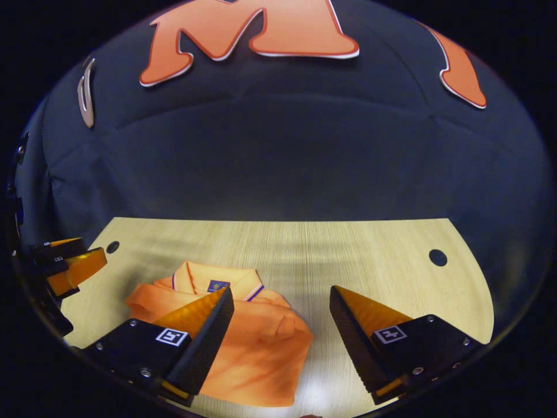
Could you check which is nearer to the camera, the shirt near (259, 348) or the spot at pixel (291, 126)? shirt near (259, 348)
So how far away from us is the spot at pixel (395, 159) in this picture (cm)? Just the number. 28.4
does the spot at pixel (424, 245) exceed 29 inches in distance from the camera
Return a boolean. false
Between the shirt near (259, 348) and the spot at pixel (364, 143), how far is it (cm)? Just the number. 39.6
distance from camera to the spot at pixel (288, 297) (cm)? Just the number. 27.4
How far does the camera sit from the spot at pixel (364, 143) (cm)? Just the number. 27.4
